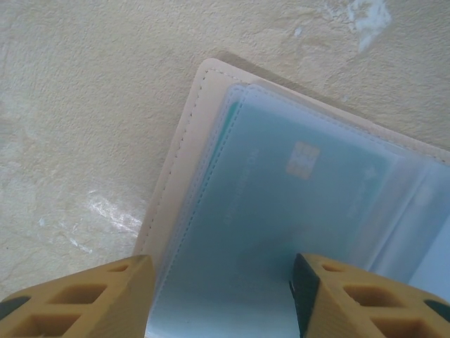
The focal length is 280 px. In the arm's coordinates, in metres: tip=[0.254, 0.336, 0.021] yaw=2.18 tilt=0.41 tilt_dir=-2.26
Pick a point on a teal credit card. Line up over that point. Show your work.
Teal credit card: at (291, 186)
Spot straight below the gripper: (227, 261)
Gap right in the image ≈ 0.022 m
Gap up in the image ≈ 0.027 m
Image right, in the arm's axes = (cos(yaw), sin(yaw)) = (cos(2.18), sin(2.18)) = (-0.572, 0.820)
Image up, in the arm's axes = (-sin(yaw), cos(yaw)) = (-0.820, -0.572)
Move = gap right × image right + gap up × image up = 0.022 × (-0.572, 0.820) + 0.027 × (-0.820, -0.572) = (-0.035, 0.003) m
Goal = tip + move = (0.254, 0.336) + (-0.035, 0.003) = (0.219, 0.339) m
Length of the move = √((-0.035)² + 0.003²) = 0.035 m
Lined up before moving (within 0.02 m)? 0.035 ≥ 0.02, so no
